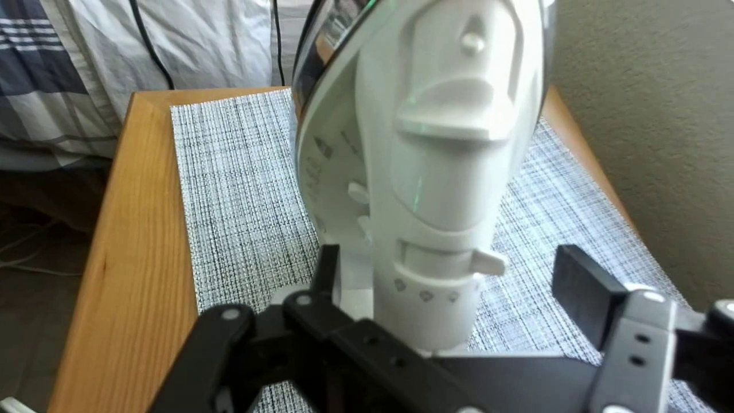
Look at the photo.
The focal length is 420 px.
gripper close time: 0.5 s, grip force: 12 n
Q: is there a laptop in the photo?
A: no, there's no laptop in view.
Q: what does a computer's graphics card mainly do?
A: renders images for the display
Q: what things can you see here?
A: a white iron, a woven placemat, a wooden table, a black gripper, some bedding, cables and a wall.
Q: What's the range from the camera to the wall near (648, 115) in centimetres? Leave out the unit.
A: 42.0
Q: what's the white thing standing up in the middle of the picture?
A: a clothes iron
Q: Depth to the surface at (81, 129), please. Answer in centimetres. Leave out the unit.
A: 59.9
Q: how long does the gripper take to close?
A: 0.5 s
